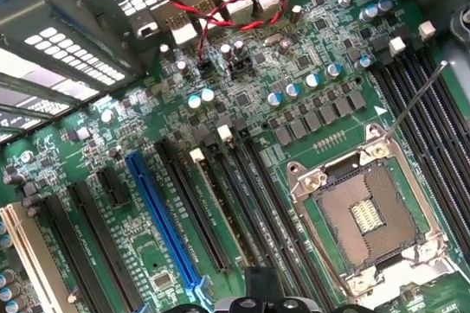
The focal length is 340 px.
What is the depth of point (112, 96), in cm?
22.2
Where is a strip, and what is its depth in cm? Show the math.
Location: (84, 201)
Opposite edges: (75, 183), (136, 310)
Size in pixels = sqrt((136 - 75)^2 + (310 - 183)^2) = 141 px
True size: about 8.7 cm
Depth = focal length * true size / size in pixels = 340 * 8.7 / 141 = 21.0 cm
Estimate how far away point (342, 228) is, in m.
0.215
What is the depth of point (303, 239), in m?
0.217
